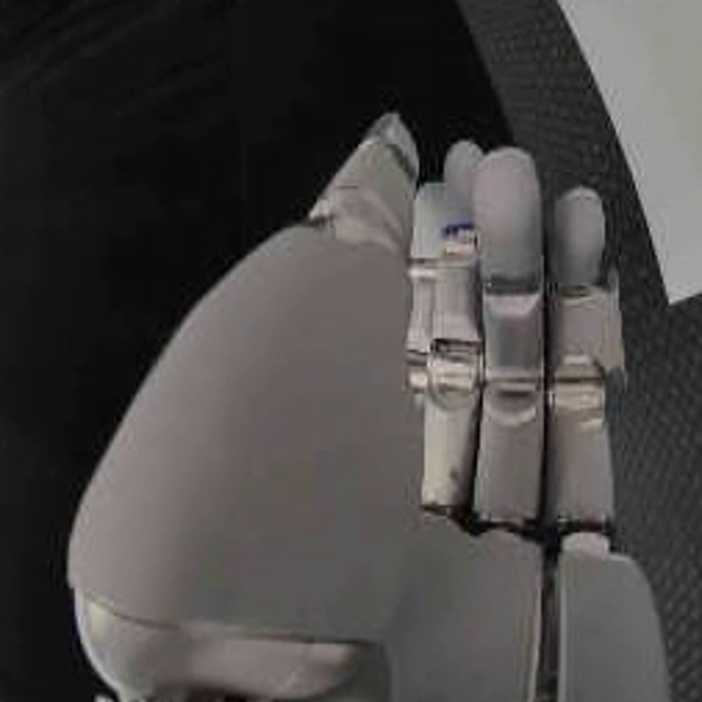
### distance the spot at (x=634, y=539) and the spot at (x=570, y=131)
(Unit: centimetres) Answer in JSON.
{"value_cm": 23.5}

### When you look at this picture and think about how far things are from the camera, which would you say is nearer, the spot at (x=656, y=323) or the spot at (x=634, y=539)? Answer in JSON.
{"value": "spot at (x=656, y=323)"}

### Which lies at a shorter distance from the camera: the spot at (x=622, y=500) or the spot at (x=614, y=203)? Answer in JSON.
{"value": "spot at (x=614, y=203)"}

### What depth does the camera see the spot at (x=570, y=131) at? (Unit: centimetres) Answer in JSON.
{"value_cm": 21.6}

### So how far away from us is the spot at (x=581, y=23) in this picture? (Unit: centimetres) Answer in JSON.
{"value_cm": 16.0}

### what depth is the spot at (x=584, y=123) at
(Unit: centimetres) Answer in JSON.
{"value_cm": 19.9}

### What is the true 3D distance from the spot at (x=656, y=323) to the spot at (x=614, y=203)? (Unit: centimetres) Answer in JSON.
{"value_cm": 6.3}

